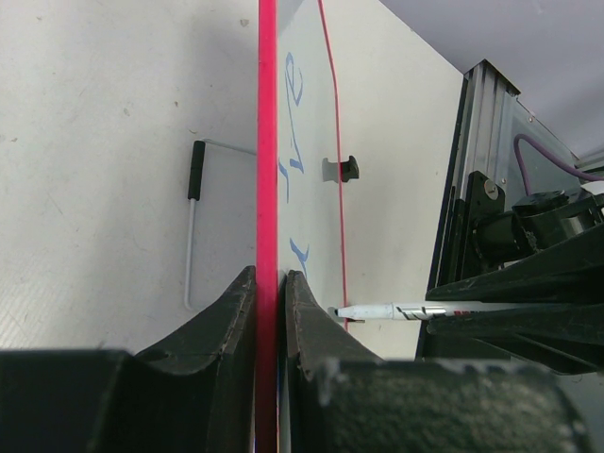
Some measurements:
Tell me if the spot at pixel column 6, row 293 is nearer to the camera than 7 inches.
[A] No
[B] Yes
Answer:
[A] No
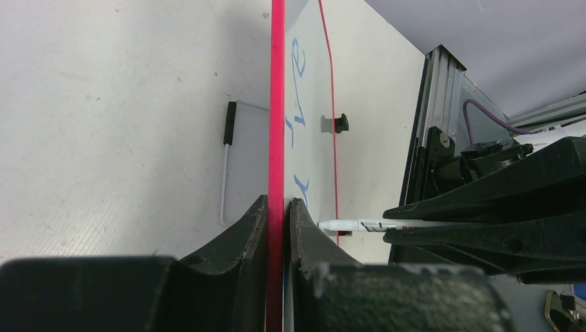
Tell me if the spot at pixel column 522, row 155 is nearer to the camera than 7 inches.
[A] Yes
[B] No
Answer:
[B] No
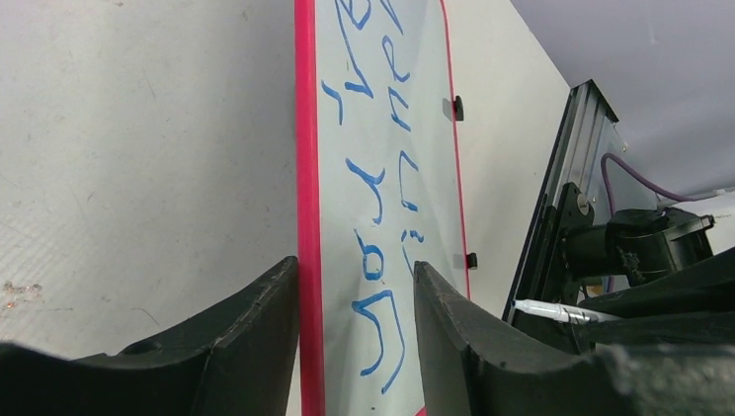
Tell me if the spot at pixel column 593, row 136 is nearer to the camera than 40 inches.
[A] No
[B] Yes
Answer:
[B] Yes
